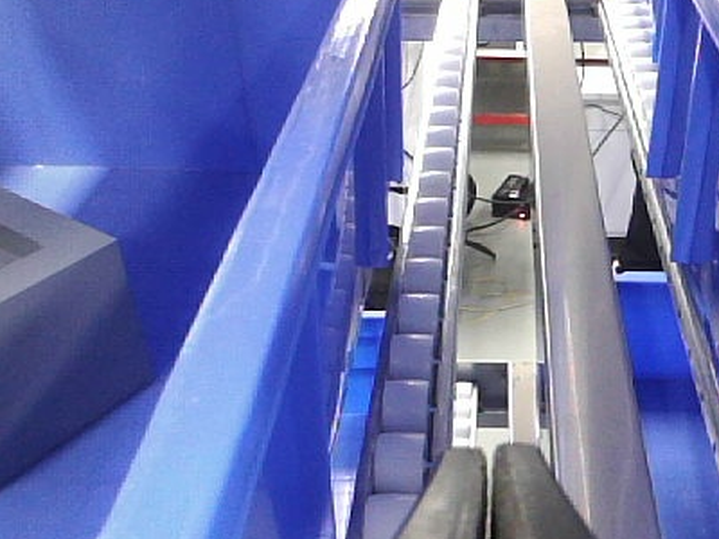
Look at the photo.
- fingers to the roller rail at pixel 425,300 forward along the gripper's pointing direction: 36.3cm
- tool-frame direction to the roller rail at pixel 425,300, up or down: down
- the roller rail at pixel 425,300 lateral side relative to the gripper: left
